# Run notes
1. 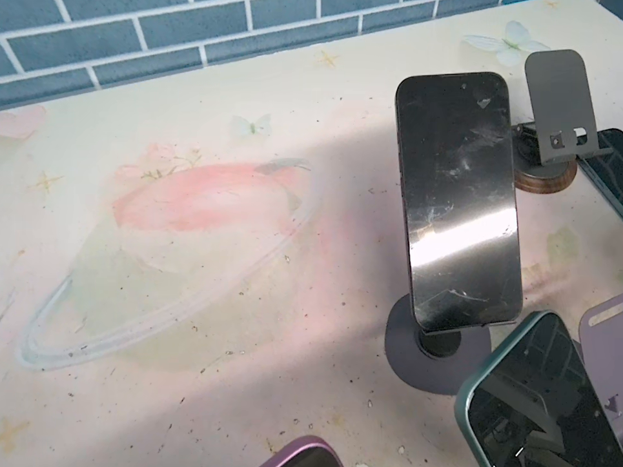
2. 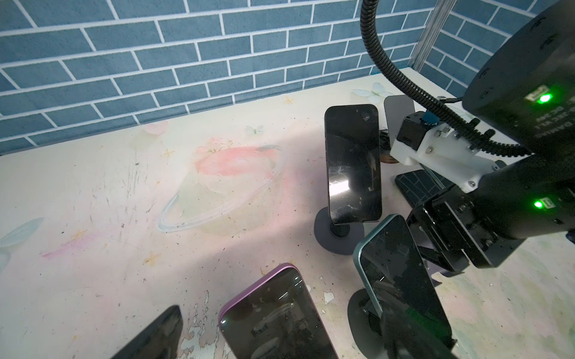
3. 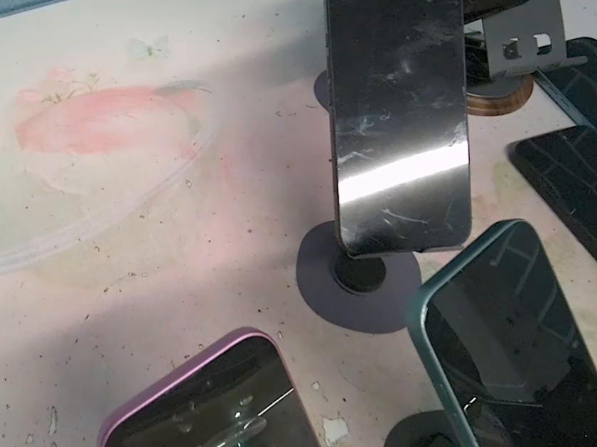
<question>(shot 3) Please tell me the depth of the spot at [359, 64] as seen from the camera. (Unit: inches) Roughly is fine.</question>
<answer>11</answer>
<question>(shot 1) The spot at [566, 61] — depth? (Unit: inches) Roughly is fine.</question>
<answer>15</answer>
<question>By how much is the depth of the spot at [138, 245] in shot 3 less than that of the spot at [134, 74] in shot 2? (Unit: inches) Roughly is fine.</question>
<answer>4</answer>
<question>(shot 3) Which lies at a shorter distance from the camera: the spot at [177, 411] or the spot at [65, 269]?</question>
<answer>spot at [177, 411]</answer>
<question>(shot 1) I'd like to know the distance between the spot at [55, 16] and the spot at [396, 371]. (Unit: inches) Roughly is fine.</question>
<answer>19</answer>
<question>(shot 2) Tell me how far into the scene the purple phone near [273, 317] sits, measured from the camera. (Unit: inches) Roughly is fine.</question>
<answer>6</answer>
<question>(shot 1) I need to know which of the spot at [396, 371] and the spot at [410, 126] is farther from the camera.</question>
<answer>spot at [396, 371]</answer>
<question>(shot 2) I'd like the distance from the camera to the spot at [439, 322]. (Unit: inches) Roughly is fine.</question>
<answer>8</answer>
